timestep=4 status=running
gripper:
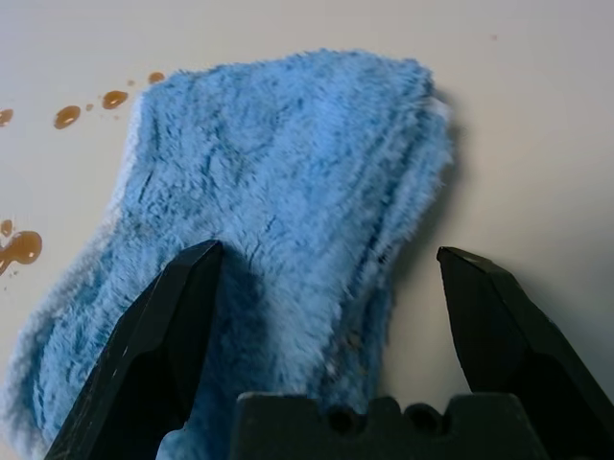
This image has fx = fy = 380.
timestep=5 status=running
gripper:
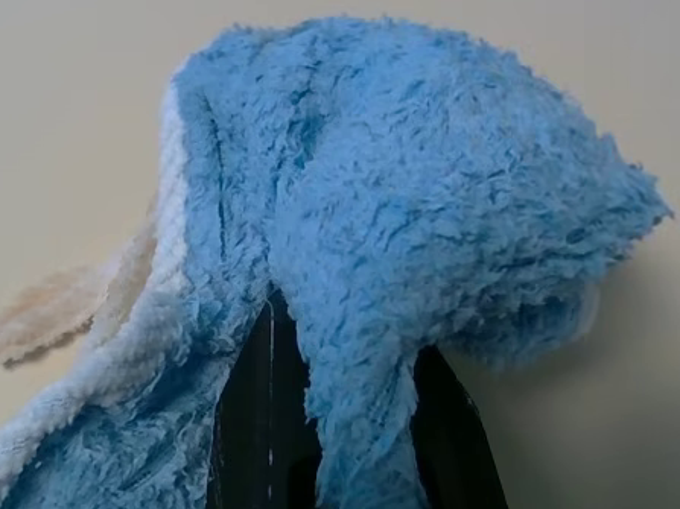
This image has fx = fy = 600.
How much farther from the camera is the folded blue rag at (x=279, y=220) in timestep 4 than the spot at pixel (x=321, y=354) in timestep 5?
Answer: 0.03 metres.
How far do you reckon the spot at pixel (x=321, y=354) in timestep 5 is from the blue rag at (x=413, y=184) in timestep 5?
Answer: 0.03 metres.
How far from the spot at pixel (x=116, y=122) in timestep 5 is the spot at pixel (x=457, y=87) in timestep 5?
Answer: 0.12 metres.
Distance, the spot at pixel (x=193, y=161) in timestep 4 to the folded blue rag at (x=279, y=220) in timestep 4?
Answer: 0.04 metres.
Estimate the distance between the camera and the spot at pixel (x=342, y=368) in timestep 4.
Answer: 0.10 metres.
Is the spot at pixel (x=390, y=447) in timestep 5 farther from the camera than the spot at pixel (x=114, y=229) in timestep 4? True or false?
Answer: False.
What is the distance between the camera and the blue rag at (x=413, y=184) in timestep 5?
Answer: 0.09 metres.
